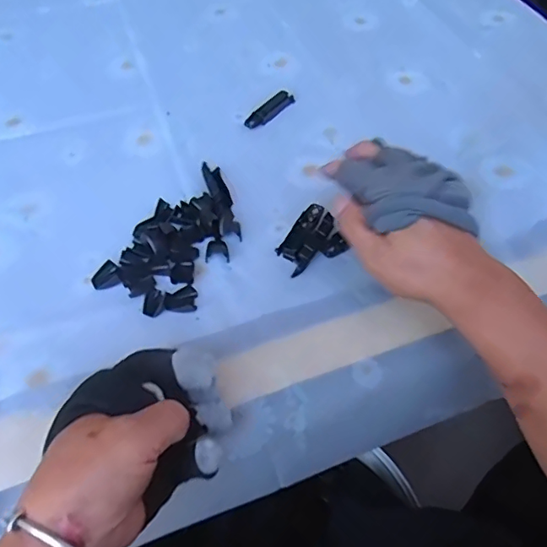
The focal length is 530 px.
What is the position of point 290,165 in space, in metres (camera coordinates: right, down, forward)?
(0.016, -0.102, 0.499)

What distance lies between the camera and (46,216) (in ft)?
1.508

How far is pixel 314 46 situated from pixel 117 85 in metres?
0.224

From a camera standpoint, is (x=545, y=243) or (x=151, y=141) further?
(x=151, y=141)

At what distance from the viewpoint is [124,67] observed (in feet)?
1.914

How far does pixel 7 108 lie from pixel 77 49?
117 millimetres

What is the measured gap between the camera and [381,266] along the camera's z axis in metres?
0.358

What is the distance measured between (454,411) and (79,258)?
1.062 feet

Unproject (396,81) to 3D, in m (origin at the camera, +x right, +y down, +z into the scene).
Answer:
(0.133, -0.208, 0.571)

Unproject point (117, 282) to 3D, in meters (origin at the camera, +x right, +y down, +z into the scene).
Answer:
(-0.123, 0.007, 0.418)

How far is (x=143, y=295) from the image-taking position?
41.0 centimetres

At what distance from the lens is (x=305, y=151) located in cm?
50.6

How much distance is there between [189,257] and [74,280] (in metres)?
0.092

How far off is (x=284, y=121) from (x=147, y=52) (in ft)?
0.637

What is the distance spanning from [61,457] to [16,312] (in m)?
0.185

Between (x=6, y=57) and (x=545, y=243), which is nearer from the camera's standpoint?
(x=545, y=243)

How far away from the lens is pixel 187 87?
1.859ft

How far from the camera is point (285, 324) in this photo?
39.8 cm

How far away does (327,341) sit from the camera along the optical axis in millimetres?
393

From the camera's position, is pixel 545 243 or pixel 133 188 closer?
pixel 545 243

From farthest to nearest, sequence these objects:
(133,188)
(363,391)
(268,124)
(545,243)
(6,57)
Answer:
1. (6,57)
2. (268,124)
3. (133,188)
4. (545,243)
5. (363,391)

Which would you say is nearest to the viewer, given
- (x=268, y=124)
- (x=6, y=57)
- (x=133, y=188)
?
(x=133, y=188)

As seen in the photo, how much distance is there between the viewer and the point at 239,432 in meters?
0.361
